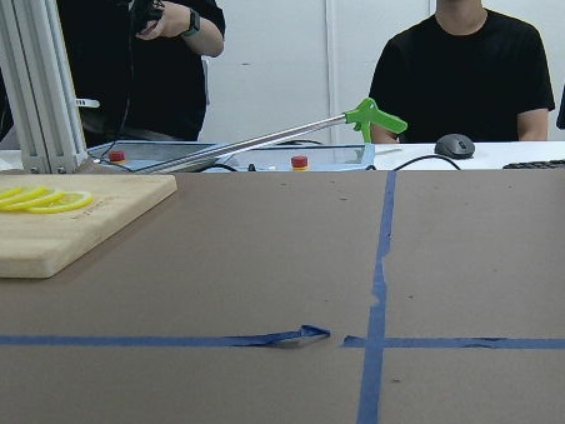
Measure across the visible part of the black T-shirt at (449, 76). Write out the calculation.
Real size ≈ 48.0 cm
Edge pixels: (372, 78), (547, 75)
Size in pixels = √((547 - 372)² + (78 - 75)²) = 175 px
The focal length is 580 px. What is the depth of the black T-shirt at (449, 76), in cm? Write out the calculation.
Depth = focal length · real size / size in pixels = 580 · 48.0 / 175 = 159.1 cm
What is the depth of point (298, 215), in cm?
54.2
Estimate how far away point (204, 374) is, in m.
0.30
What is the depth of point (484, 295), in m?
0.38
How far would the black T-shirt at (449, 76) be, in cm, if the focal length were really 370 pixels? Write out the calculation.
Depth = focal length · real size / size in pixels = 370 · 48.0 / 175 = 101.5 cm
